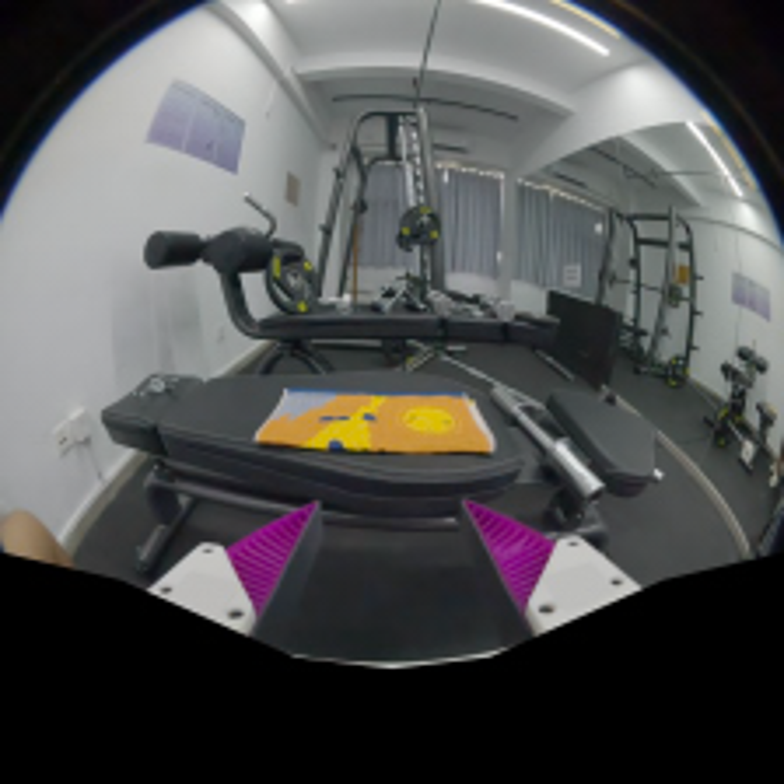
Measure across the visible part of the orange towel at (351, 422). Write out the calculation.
Physical size ≈ 36.7 cm
Edge pixels: (268, 421), (484, 426)
Size in pixels = √((484 - 268)² + (426 - 421)²) = 216 px
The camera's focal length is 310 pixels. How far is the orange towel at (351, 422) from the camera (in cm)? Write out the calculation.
Distance = focal length · physical size / size in pixels = 310 · 36.7 / 216 = 52.7 cm
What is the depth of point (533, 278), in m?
4.60
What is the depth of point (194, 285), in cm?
141.2
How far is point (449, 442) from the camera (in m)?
0.46
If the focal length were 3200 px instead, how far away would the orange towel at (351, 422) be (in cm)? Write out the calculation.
Distance = focal length · physical size / size in pixels = 3200 · 36.7 / 216 = 543.7 cm
